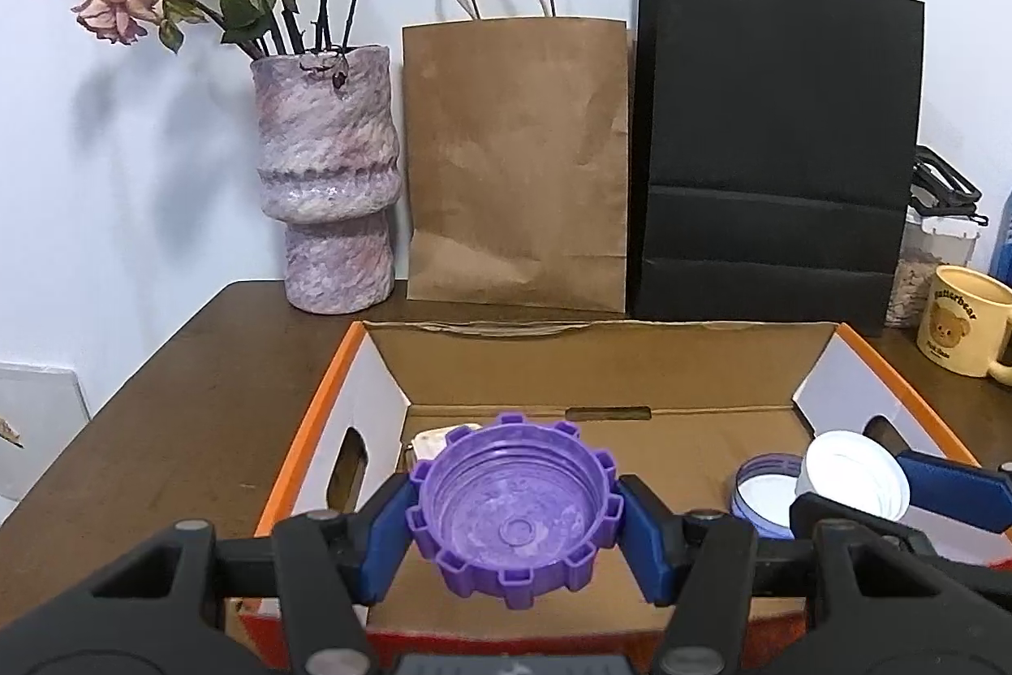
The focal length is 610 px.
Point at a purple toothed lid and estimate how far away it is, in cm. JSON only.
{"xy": [513, 508], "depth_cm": 14.9}
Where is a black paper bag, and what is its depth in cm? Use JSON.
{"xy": [774, 145], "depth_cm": 46.4}
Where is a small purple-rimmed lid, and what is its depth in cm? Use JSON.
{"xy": [765, 495], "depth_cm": 32.8}
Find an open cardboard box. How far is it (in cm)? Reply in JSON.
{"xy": [587, 356], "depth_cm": 39.3}
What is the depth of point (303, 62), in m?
0.428
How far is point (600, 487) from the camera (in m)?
0.143
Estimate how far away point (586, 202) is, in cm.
53.2
